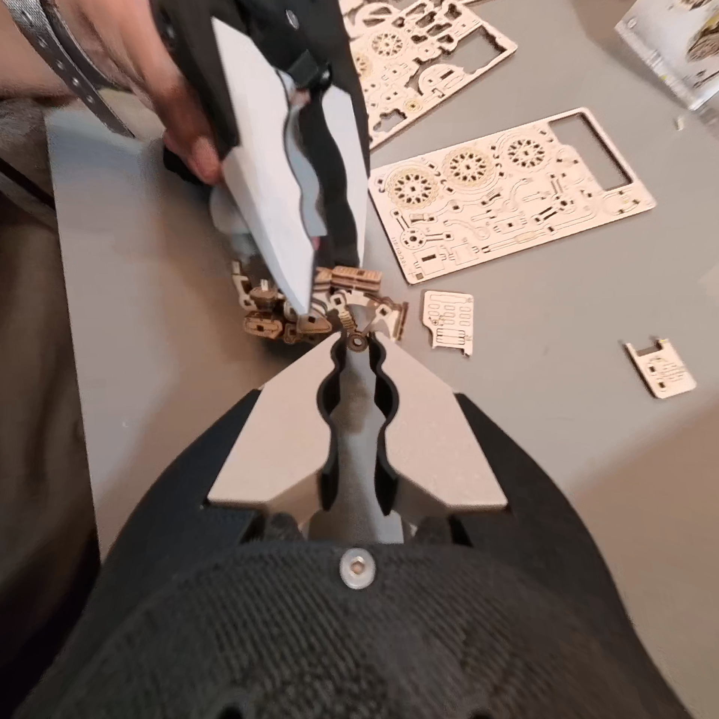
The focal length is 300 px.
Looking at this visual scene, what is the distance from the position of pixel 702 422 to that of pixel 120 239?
0.36m

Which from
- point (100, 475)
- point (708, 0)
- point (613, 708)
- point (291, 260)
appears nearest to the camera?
point (613, 708)

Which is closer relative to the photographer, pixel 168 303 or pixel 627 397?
pixel 627 397

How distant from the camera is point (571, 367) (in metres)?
0.17

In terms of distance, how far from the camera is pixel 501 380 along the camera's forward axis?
167mm

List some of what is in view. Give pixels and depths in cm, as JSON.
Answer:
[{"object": "model", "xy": [356, 277], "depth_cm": 14.0}, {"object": "booklet", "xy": [669, 50], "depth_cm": 20.6}, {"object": "large laser-cut wooden sheet", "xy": [506, 206], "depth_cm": 19.5}]

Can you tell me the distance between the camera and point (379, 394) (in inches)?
4.37

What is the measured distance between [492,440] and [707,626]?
0.16 metres

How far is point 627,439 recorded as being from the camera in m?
0.15

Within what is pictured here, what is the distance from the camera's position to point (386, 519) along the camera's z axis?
5.92 inches

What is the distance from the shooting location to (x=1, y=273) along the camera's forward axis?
0.18 m

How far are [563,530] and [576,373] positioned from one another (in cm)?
13.5

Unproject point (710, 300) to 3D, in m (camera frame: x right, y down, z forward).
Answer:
(0.202, -0.034, 0.174)

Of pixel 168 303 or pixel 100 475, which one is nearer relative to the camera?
pixel 100 475

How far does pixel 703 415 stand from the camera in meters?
0.16

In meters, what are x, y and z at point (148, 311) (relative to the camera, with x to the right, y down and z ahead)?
(-0.130, -0.030, 0.187)

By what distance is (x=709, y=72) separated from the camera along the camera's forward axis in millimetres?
198

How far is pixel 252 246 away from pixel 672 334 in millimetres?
232
